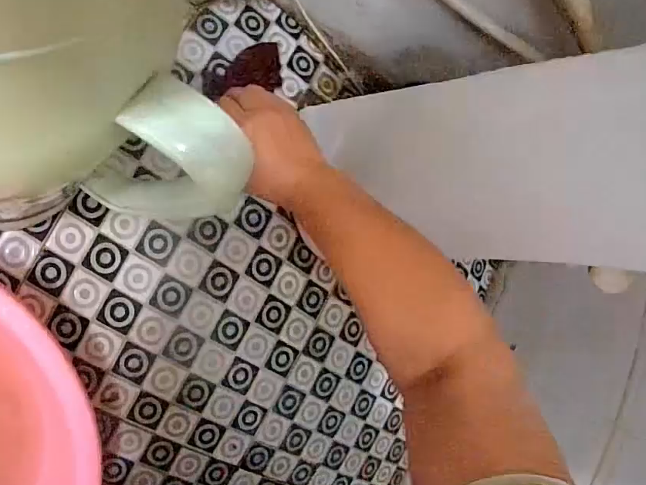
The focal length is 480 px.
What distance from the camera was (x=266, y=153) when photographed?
0.372m

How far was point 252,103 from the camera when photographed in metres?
0.400

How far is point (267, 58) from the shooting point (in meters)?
0.466

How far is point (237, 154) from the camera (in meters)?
0.156

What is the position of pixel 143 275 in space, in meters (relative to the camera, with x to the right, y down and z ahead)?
(-0.166, 0.031, 0.419)

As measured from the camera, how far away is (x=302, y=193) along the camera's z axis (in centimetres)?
36.2

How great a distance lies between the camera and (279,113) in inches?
15.35

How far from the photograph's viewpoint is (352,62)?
0.559 metres

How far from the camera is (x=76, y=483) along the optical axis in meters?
0.302

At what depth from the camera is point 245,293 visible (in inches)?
19.09
